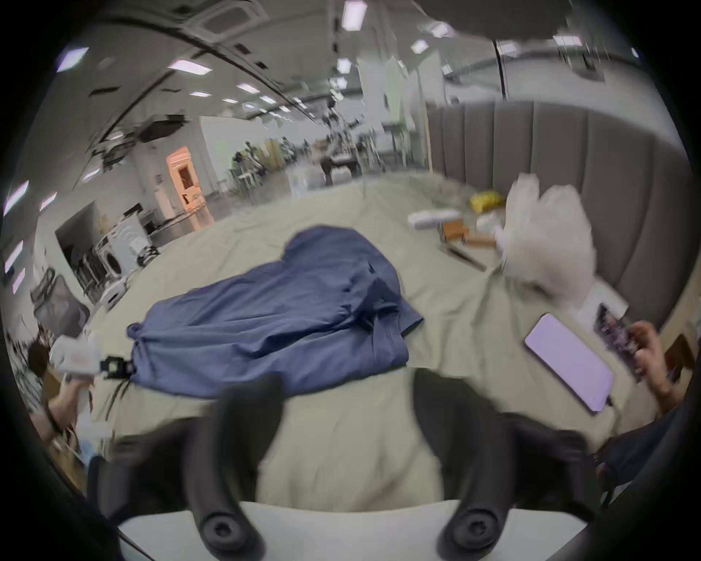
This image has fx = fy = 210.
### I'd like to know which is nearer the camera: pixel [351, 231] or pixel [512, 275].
pixel [512, 275]

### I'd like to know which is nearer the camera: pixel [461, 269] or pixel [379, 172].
pixel [461, 269]

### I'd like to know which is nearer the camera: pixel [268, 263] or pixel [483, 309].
pixel [483, 309]

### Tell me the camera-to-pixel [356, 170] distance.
about 3505 millimetres

